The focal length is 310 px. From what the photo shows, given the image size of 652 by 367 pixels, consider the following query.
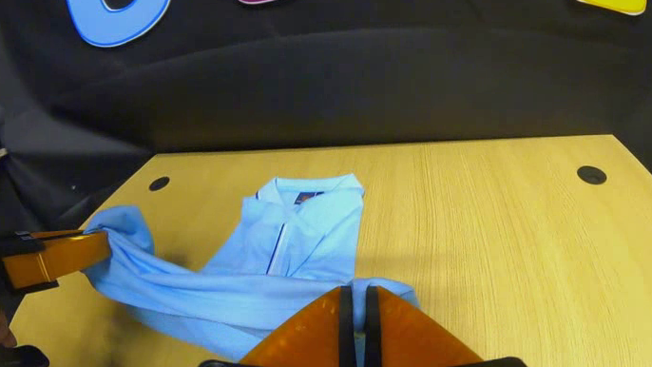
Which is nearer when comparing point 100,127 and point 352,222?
point 352,222

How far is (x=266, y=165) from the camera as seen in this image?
60.1 cm

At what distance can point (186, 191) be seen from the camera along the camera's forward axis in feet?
1.893

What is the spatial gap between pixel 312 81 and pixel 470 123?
29.4cm

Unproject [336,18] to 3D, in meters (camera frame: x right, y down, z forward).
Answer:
(0.011, -0.265, 0.376)

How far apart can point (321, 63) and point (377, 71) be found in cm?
9.0

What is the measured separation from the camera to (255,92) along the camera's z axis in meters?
0.511

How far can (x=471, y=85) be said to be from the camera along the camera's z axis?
0.429 meters

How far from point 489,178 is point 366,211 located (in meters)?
0.206

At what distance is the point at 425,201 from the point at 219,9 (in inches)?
18.03

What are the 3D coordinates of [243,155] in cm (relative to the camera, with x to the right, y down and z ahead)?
(-18.4, -6.8, 65.9)

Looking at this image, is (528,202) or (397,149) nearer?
(528,202)

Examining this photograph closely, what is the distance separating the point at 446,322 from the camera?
0.850ft

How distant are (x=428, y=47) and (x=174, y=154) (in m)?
0.666

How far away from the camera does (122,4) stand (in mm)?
362

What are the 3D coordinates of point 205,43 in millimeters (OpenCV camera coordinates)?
(-208, -258, 433)

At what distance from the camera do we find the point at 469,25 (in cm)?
34.6

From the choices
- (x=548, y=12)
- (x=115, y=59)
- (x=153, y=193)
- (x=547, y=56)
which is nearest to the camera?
(x=548, y=12)

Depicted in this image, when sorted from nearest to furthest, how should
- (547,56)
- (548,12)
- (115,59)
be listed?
(548,12) → (547,56) → (115,59)

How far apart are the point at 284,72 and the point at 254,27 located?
102 mm

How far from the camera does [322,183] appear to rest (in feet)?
1.693

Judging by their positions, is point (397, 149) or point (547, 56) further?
point (397, 149)

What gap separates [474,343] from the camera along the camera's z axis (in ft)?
0.750
